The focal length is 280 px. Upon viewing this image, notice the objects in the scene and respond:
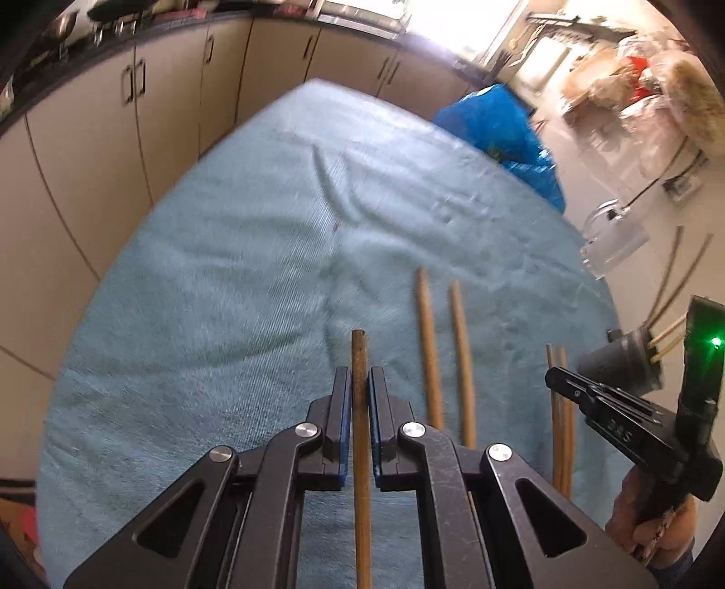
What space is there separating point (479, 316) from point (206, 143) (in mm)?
1486

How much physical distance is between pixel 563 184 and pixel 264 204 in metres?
1.029

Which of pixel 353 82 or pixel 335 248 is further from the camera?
pixel 353 82

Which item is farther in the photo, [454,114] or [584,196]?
[584,196]

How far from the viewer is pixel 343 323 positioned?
172 mm

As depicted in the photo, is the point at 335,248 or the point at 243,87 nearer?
the point at 335,248

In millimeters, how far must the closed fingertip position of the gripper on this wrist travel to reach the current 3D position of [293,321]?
55

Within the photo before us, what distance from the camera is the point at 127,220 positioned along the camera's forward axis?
2.408ft

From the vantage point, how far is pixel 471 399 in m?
0.176

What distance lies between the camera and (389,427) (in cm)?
8.2

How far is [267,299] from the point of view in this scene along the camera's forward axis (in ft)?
0.529

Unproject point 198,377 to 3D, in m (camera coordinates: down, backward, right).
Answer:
(0.039, -0.125, -0.085)

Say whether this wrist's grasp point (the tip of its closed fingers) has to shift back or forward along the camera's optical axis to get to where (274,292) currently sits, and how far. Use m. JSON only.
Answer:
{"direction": "forward", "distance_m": 0.035}

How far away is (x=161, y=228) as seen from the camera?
0.500 feet

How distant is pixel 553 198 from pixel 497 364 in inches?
24.34

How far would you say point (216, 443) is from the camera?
0.113 metres

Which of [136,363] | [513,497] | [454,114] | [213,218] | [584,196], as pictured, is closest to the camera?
[513,497]

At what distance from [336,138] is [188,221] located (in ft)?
0.644

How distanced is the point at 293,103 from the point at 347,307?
0.996 feet

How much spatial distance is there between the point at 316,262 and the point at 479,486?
0.162 metres

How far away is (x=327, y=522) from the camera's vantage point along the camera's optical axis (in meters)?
0.112

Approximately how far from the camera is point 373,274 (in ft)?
0.654

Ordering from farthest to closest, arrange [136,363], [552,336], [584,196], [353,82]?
[353,82], [584,196], [552,336], [136,363]

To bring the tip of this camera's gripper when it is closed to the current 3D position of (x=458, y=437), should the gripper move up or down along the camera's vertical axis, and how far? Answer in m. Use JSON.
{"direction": "down", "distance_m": 0.055}

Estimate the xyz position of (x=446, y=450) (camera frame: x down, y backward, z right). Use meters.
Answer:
(0.042, -0.069, 0.025)

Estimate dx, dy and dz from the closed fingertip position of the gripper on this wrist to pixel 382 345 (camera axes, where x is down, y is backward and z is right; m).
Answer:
(-0.008, -0.044, 0.014)

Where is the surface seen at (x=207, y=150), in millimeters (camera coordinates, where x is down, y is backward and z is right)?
(-794, -1130, -793)
